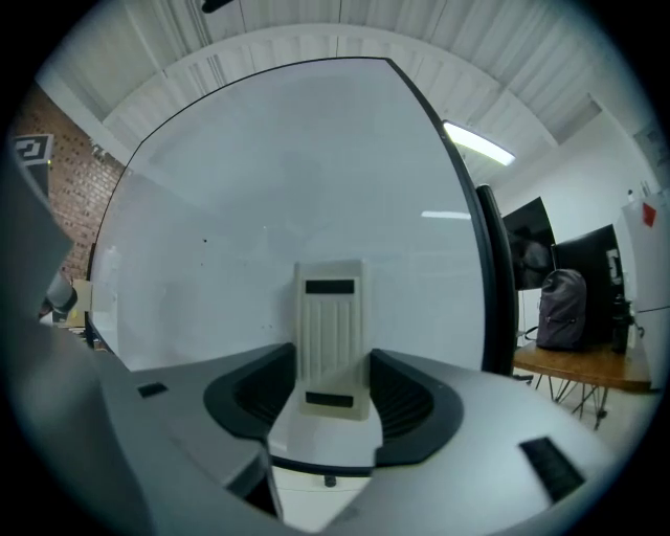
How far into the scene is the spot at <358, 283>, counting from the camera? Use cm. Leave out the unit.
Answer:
9.6
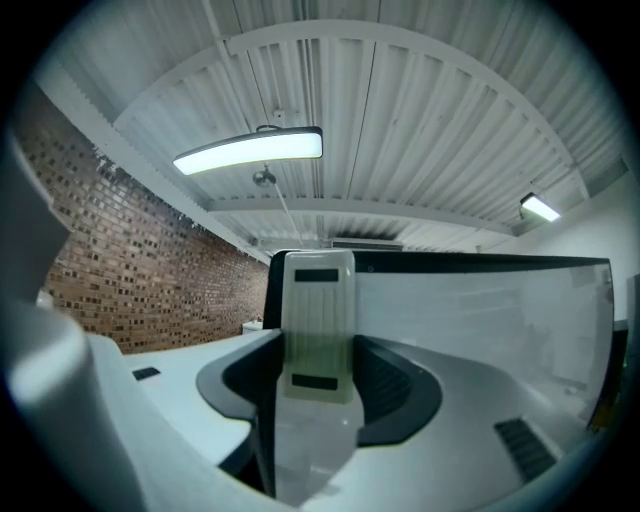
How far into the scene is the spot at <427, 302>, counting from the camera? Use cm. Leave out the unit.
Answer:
10.9
